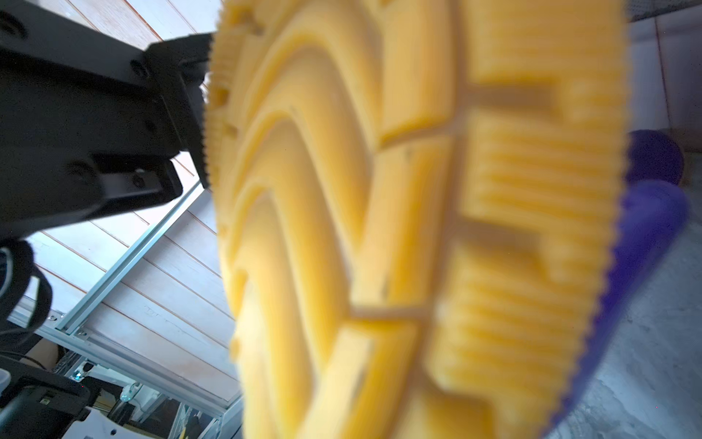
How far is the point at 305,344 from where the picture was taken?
0.250ft

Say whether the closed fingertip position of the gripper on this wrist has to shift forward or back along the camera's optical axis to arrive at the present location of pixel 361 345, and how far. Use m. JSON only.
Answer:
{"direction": "back", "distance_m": 0.040}

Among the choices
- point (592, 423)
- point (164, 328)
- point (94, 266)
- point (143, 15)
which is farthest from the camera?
point (164, 328)

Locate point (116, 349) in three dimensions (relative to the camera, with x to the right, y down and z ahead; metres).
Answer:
(-0.486, 0.274, 0.540)

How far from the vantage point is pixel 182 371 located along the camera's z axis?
1.938 feet

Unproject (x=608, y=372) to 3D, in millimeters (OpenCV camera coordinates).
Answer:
(290, 155, 262)

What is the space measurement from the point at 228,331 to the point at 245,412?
0.593 metres

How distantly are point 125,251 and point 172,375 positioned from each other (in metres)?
0.302

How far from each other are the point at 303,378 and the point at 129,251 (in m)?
0.578

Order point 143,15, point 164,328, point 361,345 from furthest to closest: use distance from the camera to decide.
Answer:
point 164,328 > point 143,15 > point 361,345

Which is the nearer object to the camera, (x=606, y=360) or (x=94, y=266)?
(x=606, y=360)

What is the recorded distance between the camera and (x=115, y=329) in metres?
0.534

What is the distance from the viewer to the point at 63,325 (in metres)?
0.486

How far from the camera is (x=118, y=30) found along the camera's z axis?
42.5 centimetres

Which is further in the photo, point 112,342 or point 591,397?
point 112,342

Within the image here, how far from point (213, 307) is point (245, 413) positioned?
56.3 centimetres

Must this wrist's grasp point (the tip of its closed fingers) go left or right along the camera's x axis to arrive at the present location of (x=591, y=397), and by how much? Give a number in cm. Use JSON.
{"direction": "right", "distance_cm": 26.8}

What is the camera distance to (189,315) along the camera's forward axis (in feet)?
1.826

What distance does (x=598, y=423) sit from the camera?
0.806ft

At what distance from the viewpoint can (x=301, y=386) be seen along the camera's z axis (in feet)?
0.245

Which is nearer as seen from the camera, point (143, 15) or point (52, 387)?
point (52, 387)

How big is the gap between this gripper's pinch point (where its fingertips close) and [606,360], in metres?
0.355

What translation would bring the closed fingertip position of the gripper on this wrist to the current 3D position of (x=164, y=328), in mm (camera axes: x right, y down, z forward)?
(-389, 184, 458)

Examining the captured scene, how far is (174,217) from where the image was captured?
50.0 cm

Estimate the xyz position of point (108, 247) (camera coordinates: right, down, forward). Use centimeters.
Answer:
(-45.8, 5.7, 49.3)

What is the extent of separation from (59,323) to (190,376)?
0.276 meters

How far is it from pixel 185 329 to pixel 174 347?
5.2 cm
